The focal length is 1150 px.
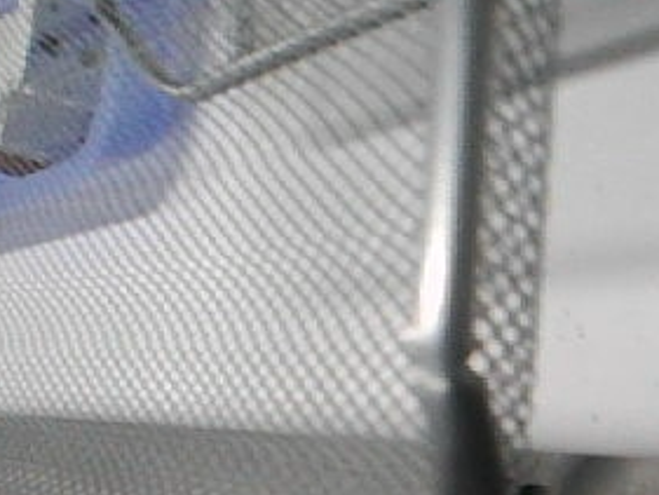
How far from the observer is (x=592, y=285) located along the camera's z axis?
25.5 cm

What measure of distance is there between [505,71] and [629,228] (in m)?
0.156

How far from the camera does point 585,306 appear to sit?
10.05 inches

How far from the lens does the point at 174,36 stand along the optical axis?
1.202 feet

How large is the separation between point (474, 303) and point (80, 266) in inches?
15.45

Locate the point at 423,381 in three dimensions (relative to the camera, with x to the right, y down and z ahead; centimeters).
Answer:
(0.8, 1.1, 9.3)

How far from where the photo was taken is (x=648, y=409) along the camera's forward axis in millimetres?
235

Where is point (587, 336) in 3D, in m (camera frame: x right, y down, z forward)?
(0.057, 0.020, 0.253)

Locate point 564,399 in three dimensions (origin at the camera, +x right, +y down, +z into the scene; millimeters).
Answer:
(53, 34, 255)

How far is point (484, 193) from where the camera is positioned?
97mm

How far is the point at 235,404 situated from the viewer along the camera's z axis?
369 millimetres

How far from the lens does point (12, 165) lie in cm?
49.8

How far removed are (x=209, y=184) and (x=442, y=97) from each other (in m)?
0.319

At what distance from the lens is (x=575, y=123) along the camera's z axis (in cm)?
27.0

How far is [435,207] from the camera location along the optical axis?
0.096m
